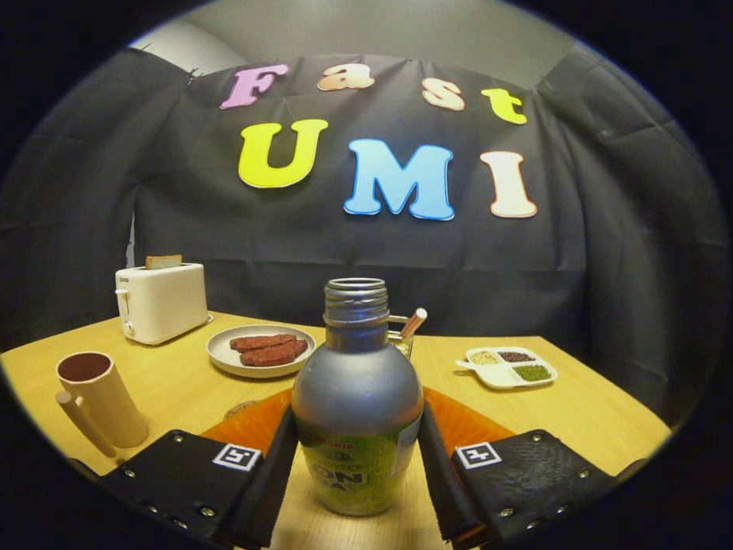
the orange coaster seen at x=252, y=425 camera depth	88 mm
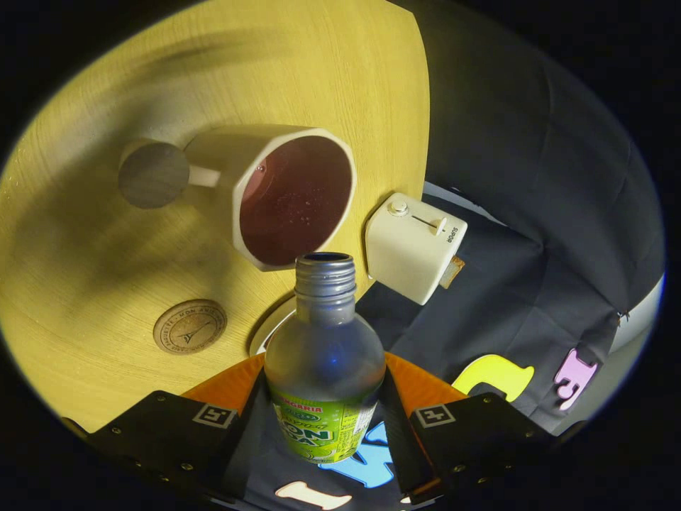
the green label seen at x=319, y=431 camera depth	91 mm
